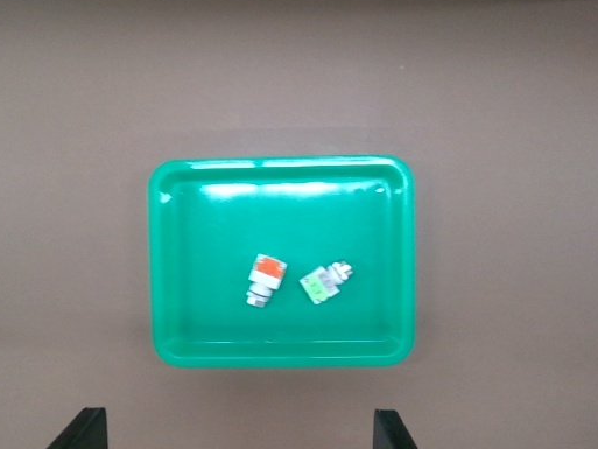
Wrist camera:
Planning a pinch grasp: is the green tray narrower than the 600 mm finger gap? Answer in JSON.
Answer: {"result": true}
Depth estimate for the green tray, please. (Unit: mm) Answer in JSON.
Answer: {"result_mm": 590}
